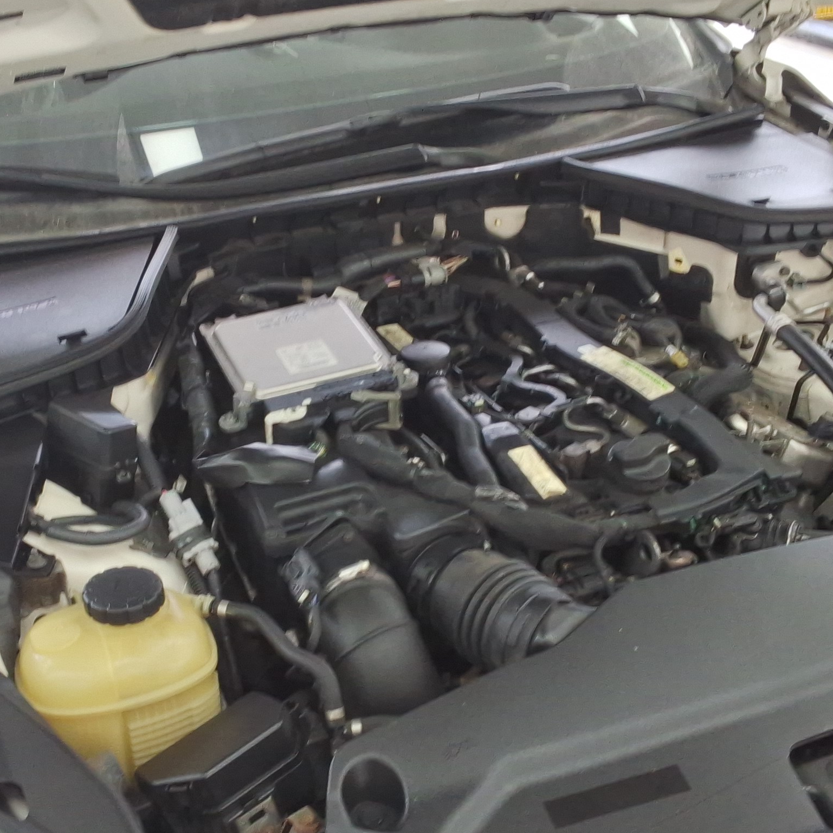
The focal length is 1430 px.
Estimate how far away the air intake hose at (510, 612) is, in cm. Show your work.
Edges: (423, 548), (558, 642)
True span ≈ 15.0 cm
Apparent span = √((558 - 423)² + (642 - 548)²) = 165 px
Depth = focal length × true span / apparent span = 1430 × 15.0 / 165 = 130.0 cm
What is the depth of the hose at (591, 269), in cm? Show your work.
Edges: (532, 264), (660, 298)
True span ≈ 16.5 cm
Apparent span = √((660 - 532)² + (298 - 264)²) = 132 px
Depth = focal length × true span / apparent span = 1430 × 16.5 / 132 = 178.8 cm
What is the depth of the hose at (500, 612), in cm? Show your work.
Edges: (418, 557), (548, 647)
True span ≈ 14.5 cm
Apparent span = √((548 - 418)² + (647 - 557)²) = 158 px
Depth = focal length × true span / apparent span = 1430 × 14.5 / 158 = 131.2 cm
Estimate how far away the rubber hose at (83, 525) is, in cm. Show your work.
Edges: (32, 528), (147, 510)
True span ≈ 11.5 cm
Apparent span = √((147 - 32)² + (528 - 510)²) = 116 px
Depth = focal length × true span / apparent span = 1430 × 11.5 / 116 = 141.8 cm
